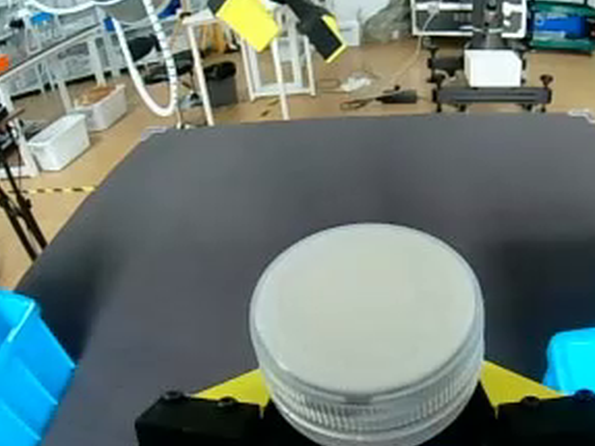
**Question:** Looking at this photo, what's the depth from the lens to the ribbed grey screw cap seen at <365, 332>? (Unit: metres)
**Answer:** Around 0.065 metres.

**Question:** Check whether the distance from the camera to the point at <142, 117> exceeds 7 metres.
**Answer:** No.

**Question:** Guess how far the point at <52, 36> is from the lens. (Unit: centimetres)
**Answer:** Close to 280.9 centimetres.

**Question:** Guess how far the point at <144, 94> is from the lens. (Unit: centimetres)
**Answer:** That's 52.3 centimetres.

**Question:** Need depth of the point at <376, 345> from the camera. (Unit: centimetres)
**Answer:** Its depth is about 6.3 centimetres.

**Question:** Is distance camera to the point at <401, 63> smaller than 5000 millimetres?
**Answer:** Yes.

